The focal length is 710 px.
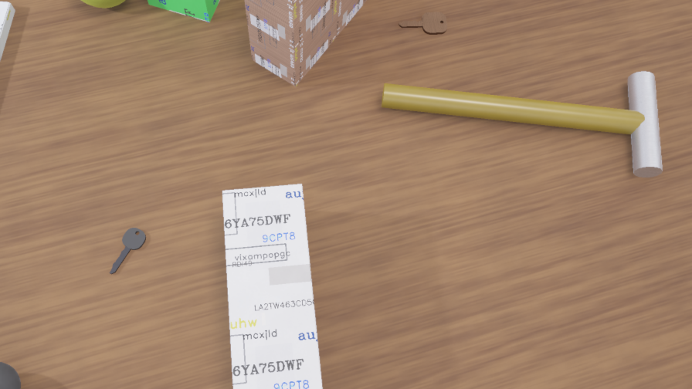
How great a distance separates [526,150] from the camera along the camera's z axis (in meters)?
0.73

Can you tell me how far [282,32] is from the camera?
0.66 metres

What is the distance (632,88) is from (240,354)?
48.5cm

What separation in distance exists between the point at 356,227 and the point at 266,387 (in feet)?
0.62

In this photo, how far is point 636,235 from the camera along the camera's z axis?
2.287 feet

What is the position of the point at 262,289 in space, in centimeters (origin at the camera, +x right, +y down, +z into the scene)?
(-7.0, 8.0, 58.9)

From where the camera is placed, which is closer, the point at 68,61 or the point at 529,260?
the point at 529,260

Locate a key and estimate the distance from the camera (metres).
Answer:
(429, 23), 0.774 metres

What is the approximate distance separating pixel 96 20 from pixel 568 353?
0.59 m

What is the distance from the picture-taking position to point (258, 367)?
565mm

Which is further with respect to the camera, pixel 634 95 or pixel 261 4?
pixel 634 95

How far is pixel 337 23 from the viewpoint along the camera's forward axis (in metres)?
0.74

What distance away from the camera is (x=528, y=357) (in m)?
0.65

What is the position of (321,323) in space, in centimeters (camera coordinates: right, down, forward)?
(-2.2, 11.9, 64.8)

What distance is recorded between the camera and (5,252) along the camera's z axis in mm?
657

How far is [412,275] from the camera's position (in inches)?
26.37

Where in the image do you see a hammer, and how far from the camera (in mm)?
(551, 113), 716 mm

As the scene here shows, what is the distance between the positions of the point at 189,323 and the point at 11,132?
26.9cm

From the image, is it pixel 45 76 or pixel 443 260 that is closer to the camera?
pixel 443 260
